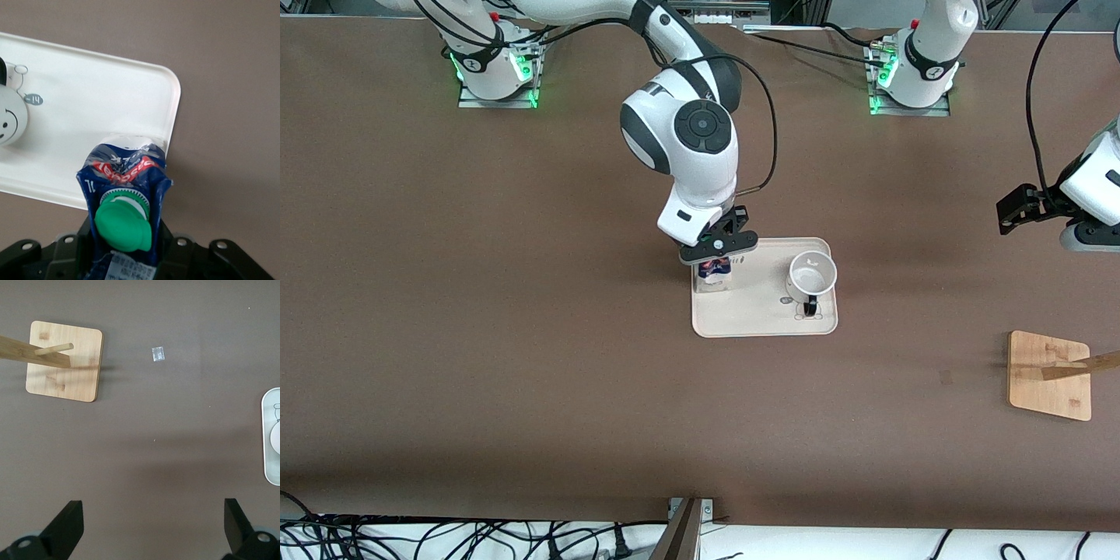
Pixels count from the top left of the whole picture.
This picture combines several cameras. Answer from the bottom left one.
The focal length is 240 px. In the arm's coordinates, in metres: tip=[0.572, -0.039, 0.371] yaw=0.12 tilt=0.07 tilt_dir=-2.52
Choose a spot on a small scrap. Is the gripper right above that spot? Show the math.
Small scrap: at (158, 354)
Going straight down, the gripper lands at: (175, 421)
Error right in the picture ≈ -0.035 m
Error up in the picture ≈ 0.149 m
Picture right, in the arm's axes = (cos(yaw), sin(yaw)) = (cos(0.12), sin(0.12)) = (0.993, 0.120)
Picture up, in the arm's axes = (-sin(yaw), cos(yaw)) = (-0.120, 0.993)
Move = error right * picture right + error up * picture up = -0.035 * (0.993, 0.120) + 0.149 * (-0.120, 0.993) = (-0.053, 0.144) m
Goal = tip + move = (0.572, -0.039) + (-0.053, 0.144) = (0.519, 0.105) m
Length of the move = sqrt((-0.053)^2 + 0.144^2) = 0.153 m
Lined up (within 0.02 m)? 0.153 >= 0.02, so no
